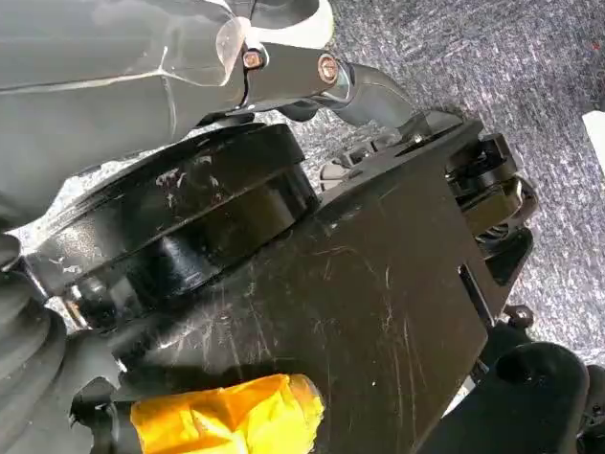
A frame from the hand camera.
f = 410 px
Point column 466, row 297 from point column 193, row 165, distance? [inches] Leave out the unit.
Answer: 5.1
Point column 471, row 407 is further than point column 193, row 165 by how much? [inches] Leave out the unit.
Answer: 5.6
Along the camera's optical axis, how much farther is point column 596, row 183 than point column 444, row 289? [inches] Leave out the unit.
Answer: 14.2
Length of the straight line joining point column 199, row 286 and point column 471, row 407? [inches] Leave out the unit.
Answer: 8.9
